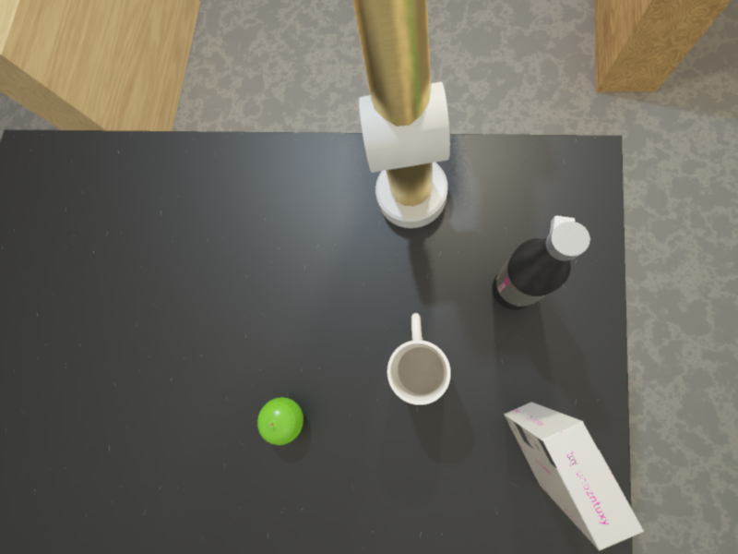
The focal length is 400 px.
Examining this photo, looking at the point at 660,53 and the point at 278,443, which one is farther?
the point at 660,53

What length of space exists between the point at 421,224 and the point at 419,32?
0.931ft

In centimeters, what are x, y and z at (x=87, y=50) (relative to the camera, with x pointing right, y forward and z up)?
(-84.9, 119.9, 68.3)

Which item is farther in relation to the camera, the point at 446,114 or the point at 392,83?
the point at 446,114

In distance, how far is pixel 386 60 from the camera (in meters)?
0.34

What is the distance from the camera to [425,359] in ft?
1.80

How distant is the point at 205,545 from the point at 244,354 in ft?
0.85

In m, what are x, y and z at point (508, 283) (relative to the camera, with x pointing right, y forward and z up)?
(0.161, 0.458, -0.008)

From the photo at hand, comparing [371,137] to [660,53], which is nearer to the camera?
[371,137]

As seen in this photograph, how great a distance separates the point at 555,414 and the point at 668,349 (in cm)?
102.7

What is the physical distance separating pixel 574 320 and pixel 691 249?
3.263ft

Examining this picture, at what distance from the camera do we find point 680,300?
119.2 cm

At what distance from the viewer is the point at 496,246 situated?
0.57 meters

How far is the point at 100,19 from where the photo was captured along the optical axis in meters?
1.24

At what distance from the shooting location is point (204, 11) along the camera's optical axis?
1708mm

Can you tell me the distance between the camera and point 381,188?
0.58 metres

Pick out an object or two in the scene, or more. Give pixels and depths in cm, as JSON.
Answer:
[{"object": "box", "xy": [574, 473], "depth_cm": 33.8}, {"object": "bottle", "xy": [540, 266], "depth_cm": 38.3}, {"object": "mug", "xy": [418, 369], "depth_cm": 54.8}]

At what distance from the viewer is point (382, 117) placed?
0.40m
